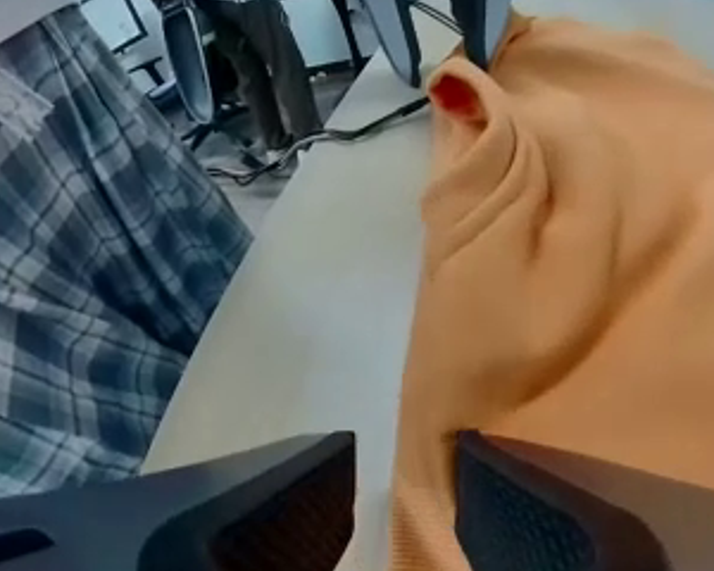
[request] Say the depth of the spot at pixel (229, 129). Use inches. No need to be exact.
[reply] About 74 in
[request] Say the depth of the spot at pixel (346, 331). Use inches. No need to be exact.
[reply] About 6 in
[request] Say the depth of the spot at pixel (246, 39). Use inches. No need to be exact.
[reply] About 44 in
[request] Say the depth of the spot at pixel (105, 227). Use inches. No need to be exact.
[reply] About 9 in
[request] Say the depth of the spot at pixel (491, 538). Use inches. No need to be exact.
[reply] About 3 in
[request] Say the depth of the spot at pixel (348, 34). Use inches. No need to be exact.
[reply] About 64 in
